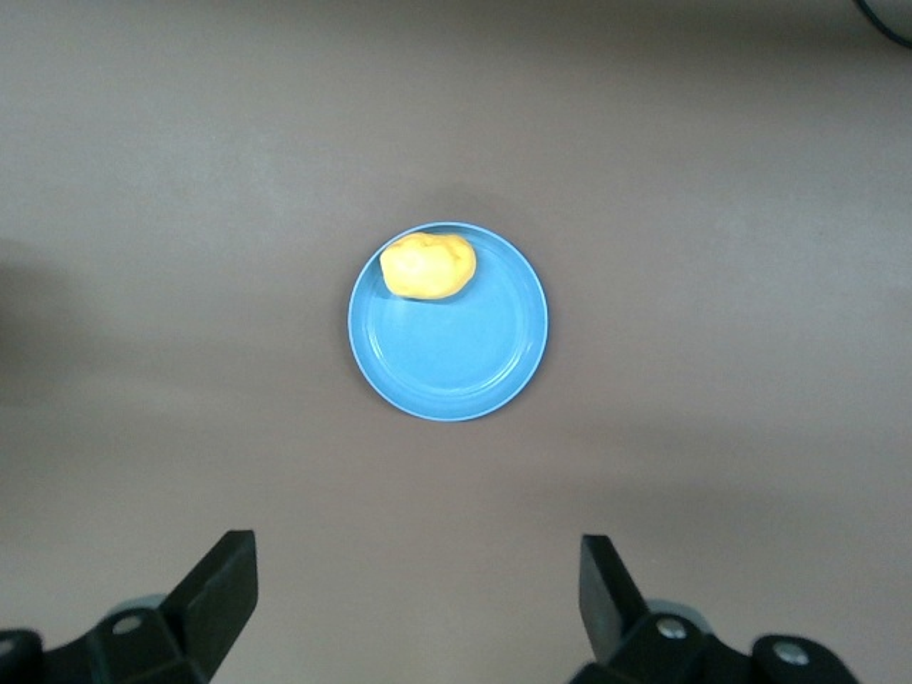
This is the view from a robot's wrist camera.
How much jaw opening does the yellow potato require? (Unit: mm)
60
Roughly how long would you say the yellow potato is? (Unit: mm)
89
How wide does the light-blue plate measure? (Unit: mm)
200
